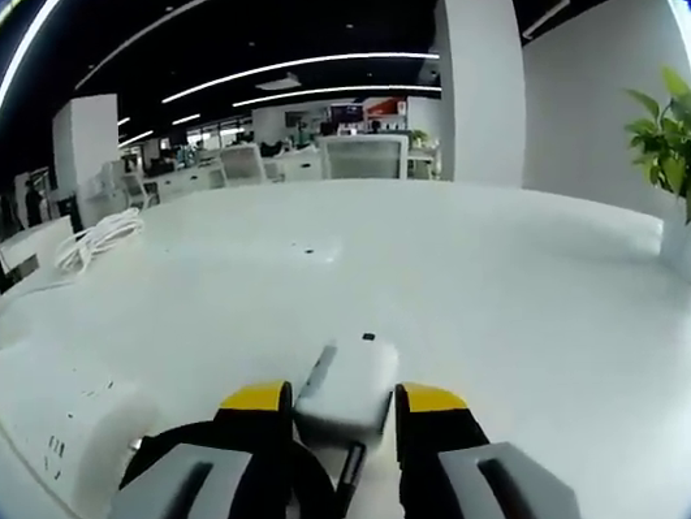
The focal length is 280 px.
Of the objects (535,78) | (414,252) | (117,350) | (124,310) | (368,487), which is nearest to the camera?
(368,487)

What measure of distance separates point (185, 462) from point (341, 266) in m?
0.250

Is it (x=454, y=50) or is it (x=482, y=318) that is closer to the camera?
(x=482, y=318)

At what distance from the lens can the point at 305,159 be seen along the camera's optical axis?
2222mm

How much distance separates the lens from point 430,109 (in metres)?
4.512

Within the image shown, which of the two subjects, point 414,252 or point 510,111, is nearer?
point 414,252

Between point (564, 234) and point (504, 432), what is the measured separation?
43.0cm

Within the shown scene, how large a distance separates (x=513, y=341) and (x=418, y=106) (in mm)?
5425

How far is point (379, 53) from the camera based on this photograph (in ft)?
11.577

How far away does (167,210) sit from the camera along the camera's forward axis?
67.4cm

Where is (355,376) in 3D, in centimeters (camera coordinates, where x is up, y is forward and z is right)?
(-5.0, 11.1, 0.4)

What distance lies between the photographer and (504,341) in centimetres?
16.9

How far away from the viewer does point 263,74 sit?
4.001 meters

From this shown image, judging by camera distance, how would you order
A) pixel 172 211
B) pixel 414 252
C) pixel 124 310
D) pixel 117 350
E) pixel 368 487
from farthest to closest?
1. pixel 172 211
2. pixel 414 252
3. pixel 124 310
4. pixel 117 350
5. pixel 368 487

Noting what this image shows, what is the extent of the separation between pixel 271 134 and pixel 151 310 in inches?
208.27

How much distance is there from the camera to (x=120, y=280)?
0.274 metres

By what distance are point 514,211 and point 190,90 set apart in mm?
5479

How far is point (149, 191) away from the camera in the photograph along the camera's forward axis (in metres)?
2.616

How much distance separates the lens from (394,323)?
0.654ft

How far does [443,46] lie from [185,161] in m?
3.918

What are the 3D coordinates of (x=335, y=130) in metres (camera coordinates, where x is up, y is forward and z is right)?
(2.396, 4.716, -0.193)

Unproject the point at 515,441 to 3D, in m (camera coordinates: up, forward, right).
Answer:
(-0.093, 0.097, 0.088)

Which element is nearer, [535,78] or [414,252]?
[414,252]
